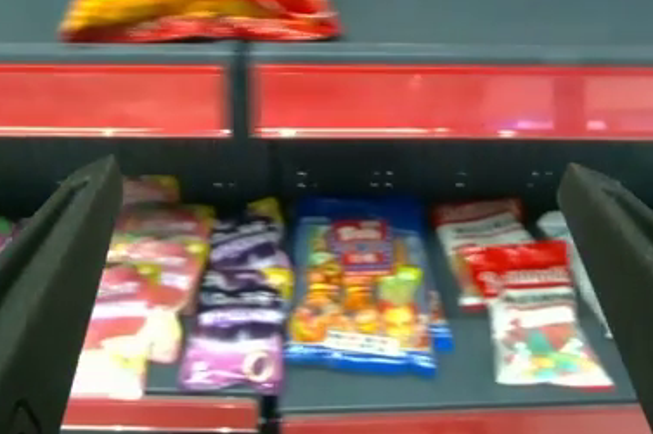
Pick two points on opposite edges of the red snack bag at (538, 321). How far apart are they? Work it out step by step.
True size ≈ 14.3 cm
Opposite edges: (519, 244), (554, 383)
Apparent size = sqrt((554 - 519)^2 + (383 - 244)^2) = 143 px
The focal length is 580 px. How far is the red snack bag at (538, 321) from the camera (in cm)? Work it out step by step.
Depth = focal length * true size / apparent size = 580 * 14.3 / 143 = 58.0 cm
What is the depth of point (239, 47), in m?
0.28
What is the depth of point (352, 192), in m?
0.68
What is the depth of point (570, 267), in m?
0.60
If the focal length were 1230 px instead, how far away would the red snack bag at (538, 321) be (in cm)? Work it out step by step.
Depth = focal length * true size / apparent size = 1230 * 14.3 / 143 = 123.0 cm
